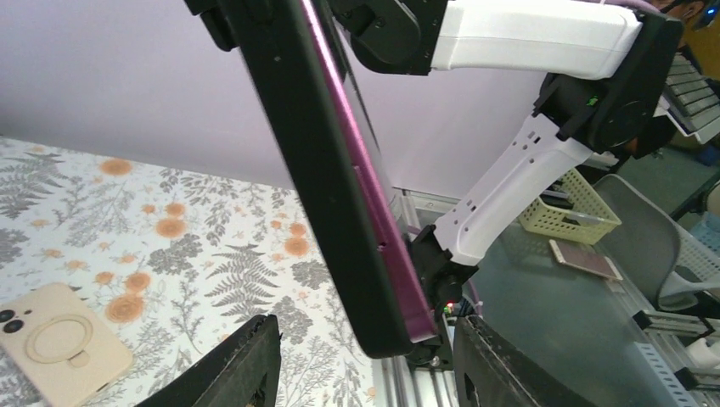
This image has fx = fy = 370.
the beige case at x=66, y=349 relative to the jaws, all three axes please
Left: 320 millimeters, down: 235 millimeters, forward: 210 millimeters.

